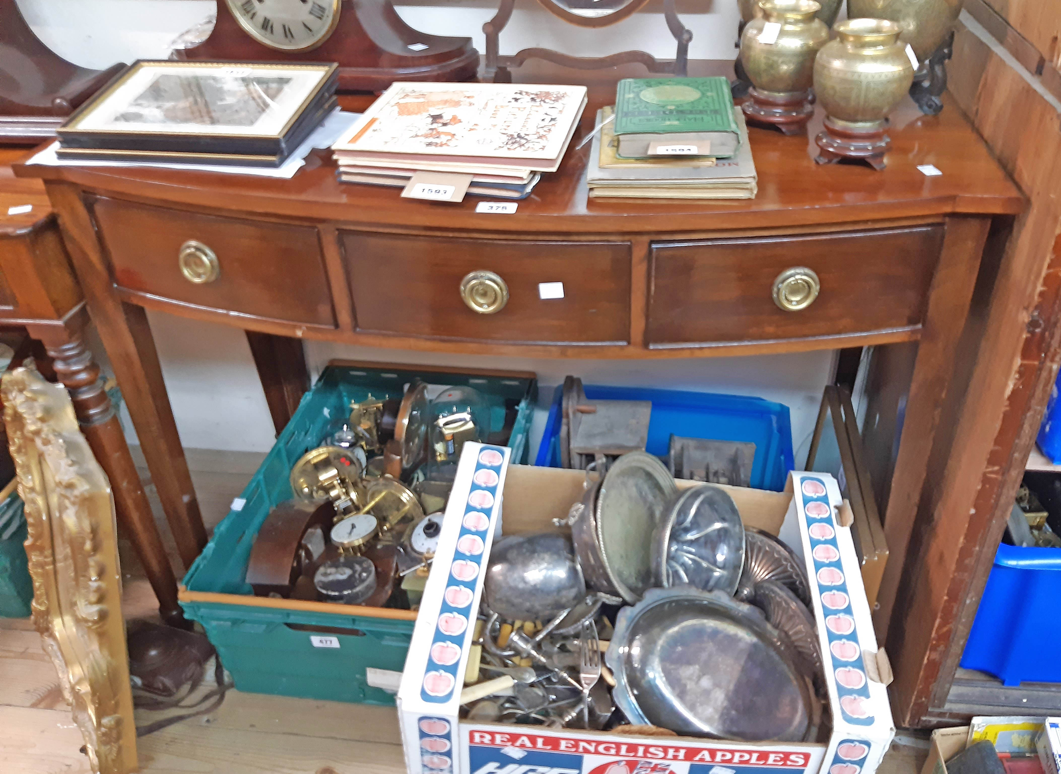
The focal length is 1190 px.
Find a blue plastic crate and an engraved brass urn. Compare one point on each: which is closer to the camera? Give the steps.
Blue plastic crate: at (698, 425), depth ≈ 190.9 cm
Engraved brass urn: at (861, 88), depth ≈ 124.6 cm
Comparison: 124.6 < 190.9
Closer to the camera: engraved brass urn
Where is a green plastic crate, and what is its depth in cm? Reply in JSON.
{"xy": [292, 624], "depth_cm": 158.4}
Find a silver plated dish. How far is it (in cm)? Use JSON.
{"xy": [707, 669], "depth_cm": 132.3}
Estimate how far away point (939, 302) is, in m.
1.296
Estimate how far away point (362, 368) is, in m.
1.991
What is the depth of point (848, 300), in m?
1.299
